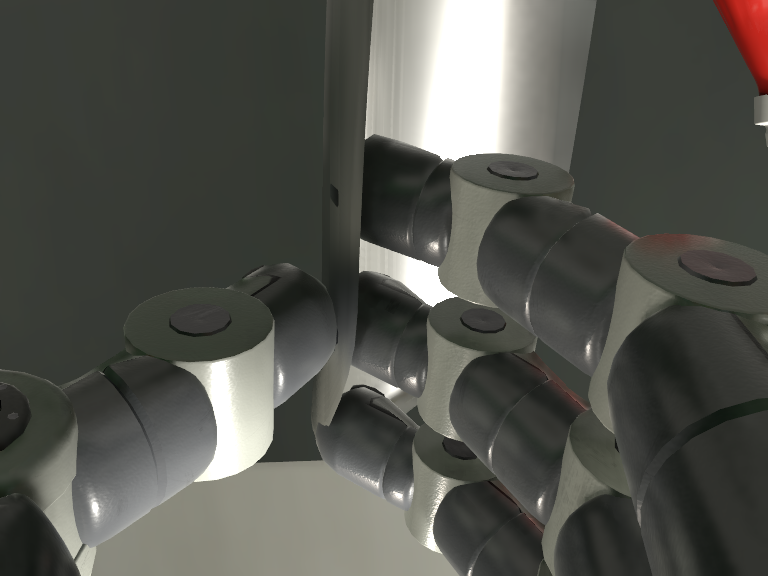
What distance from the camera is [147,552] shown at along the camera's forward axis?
625 millimetres

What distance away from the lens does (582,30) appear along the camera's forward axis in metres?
0.167

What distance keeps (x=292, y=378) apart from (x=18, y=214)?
21.11 inches

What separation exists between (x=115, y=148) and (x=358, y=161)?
1.627 feet

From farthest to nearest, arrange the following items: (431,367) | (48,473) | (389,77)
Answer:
(389,77) → (431,367) → (48,473)

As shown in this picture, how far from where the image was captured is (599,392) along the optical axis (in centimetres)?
10.1

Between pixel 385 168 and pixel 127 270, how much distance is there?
498 mm

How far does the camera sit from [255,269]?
158mm

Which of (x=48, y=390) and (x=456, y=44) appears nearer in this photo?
(x=48, y=390)

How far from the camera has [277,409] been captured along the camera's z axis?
0.585 meters

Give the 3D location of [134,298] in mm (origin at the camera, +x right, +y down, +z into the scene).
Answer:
(-202, 8, 586)

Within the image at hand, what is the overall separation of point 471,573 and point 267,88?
1.536 feet

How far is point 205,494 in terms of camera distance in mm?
609

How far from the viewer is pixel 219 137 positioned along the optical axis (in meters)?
0.557

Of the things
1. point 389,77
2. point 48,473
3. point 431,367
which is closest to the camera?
point 48,473

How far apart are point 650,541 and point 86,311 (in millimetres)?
590

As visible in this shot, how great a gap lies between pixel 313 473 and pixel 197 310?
487mm

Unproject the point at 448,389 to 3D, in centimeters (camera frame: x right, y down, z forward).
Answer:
(1.2, 1.9, 13.6)

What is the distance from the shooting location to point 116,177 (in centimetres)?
57.3

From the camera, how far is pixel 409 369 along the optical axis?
0.463 ft

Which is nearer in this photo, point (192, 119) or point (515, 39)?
point (515, 39)

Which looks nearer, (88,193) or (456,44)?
(456,44)

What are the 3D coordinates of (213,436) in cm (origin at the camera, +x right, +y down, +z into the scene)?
(-2.8, 2.4, 11.9)
